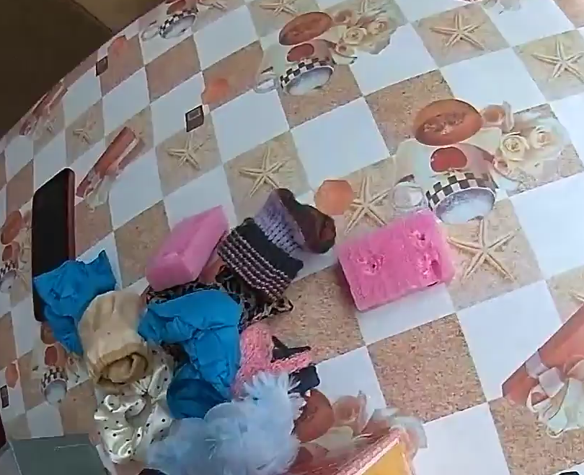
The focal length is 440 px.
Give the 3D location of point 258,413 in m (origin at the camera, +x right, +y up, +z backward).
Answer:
(-0.019, -0.092, -0.223)

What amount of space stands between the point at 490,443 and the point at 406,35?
1.102 feet

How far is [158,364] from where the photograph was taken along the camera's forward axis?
13.34 inches

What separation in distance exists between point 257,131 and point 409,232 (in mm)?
171

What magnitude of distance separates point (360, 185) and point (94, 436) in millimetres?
333

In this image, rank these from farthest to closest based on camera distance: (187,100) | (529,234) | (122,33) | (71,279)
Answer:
(122,33) > (187,100) > (71,279) > (529,234)

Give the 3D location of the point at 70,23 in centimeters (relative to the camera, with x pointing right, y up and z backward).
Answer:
(-38.3, 38.5, -63.4)

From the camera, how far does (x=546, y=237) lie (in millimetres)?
269

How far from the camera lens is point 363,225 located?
0.321 m

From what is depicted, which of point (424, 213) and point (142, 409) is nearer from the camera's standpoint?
point (424, 213)

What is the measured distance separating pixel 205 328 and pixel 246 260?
5.7 cm

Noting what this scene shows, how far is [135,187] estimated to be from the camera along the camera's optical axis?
424 mm

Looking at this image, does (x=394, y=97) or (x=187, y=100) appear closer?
(x=394, y=97)

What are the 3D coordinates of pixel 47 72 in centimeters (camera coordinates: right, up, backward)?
(-47.4, 34.4, -73.2)

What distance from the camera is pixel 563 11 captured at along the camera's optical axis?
1.011 feet

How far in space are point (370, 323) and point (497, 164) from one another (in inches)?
5.83

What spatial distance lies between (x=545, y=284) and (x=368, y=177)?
149 millimetres

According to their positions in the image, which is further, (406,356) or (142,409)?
(142,409)

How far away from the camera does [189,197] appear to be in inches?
15.43

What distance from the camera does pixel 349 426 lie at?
285mm

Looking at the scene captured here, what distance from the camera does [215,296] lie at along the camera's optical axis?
0.268 metres

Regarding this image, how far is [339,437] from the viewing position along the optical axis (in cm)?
28.6

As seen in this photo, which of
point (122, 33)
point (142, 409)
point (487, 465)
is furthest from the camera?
point (122, 33)
